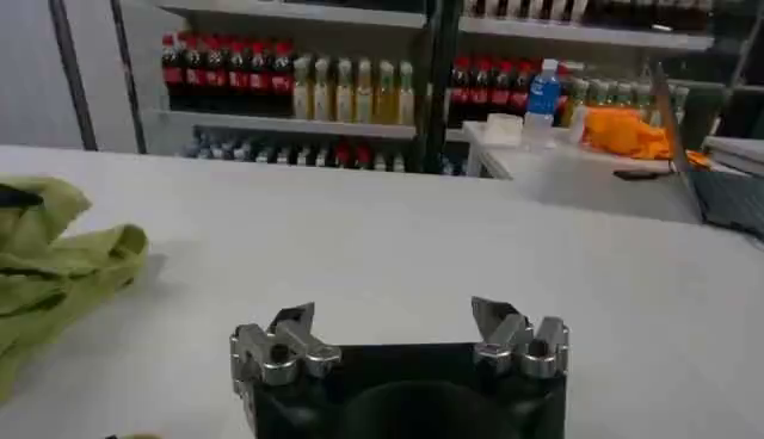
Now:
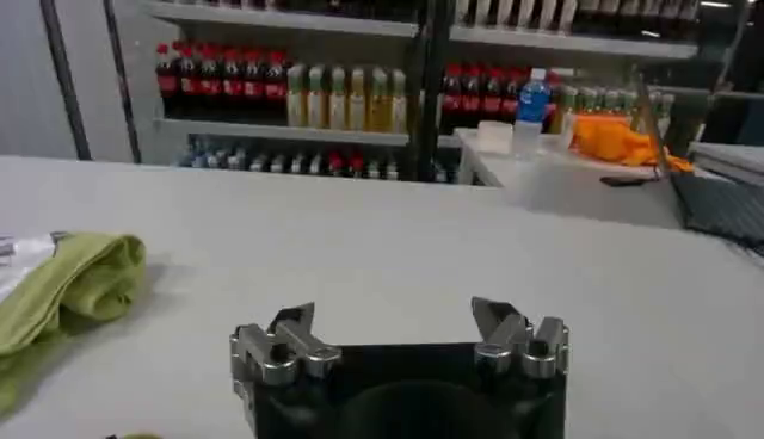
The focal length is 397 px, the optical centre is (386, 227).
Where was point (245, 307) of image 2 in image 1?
[247, 299]
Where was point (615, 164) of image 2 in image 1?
[628, 157]
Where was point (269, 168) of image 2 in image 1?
[274, 161]
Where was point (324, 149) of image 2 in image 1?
[330, 142]
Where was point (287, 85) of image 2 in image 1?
[293, 77]
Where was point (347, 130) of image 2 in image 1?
[354, 123]
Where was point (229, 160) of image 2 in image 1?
[235, 152]
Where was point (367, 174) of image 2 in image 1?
[373, 167]
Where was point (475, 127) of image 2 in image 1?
[484, 119]
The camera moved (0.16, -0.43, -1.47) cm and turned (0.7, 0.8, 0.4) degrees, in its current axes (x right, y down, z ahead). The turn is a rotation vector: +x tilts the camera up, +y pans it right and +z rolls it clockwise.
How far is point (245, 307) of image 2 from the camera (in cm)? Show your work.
In image 1: (247, 299)
Lens distortion: small
Without the rotation = (247, 299) rotated by (-0.7, -0.8, -0.4) degrees = (241, 305)
Disparity in x = 241 - 245 = -4 px, too small to triangulate
Depth by eye ≈ 36.9 cm
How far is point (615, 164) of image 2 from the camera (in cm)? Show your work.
In image 1: (628, 157)
Lens distortion: small
Without the rotation = (628, 157) rotated by (-0.7, -0.8, -0.4) degrees = (619, 161)
Disparity in x = 619 - 615 = 4 px, too small to triangulate
Depth by eye ≈ 98.9 cm
